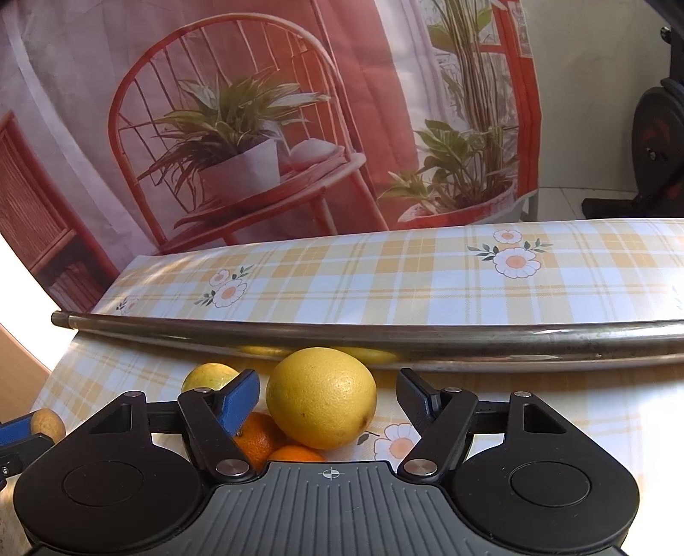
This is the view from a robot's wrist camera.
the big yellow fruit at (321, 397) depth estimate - 14.5 cm
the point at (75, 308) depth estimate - 54.2 cm
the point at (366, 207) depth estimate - 62.5 cm
